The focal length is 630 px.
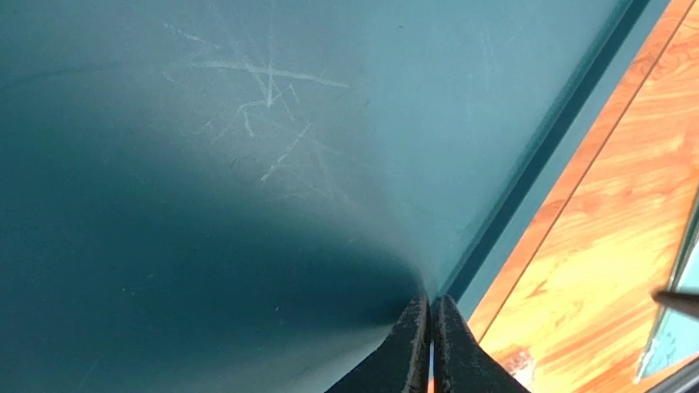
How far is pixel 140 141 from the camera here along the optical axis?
101mm

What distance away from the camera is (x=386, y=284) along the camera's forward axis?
141 mm

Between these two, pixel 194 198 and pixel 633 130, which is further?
pixel 633 130

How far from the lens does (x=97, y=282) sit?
0.106 m

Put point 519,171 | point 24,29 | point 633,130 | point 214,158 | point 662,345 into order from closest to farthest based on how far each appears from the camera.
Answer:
point 24,29
point 214,158
point 519,171
point 633,130
point 662,345

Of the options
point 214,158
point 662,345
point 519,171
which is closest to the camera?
point 214,158

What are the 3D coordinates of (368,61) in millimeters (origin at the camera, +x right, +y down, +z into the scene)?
(4, -25, 118)

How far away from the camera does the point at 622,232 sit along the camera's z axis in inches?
19.53

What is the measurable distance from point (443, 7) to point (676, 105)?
43.1cm

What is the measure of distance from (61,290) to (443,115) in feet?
0.255

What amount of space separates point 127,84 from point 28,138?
0.015 metres

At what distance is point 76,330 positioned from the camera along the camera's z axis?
0.350ft

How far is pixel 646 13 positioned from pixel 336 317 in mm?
107

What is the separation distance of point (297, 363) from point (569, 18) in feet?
0.327

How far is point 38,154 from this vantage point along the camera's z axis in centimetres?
9.4

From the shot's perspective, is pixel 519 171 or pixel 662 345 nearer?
pixel 519 171

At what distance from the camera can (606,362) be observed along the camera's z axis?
0.563 m

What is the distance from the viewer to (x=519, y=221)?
0.154 meters

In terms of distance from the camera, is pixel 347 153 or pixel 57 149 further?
pixel 347 153

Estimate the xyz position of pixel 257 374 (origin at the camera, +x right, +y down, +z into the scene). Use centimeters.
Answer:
(-1.8, 3.7, 13.0)

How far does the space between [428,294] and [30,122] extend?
0.302 feet

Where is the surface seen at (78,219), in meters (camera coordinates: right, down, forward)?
(-0.040, 0.004, 0.100)

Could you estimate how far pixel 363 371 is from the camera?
98 millimetres
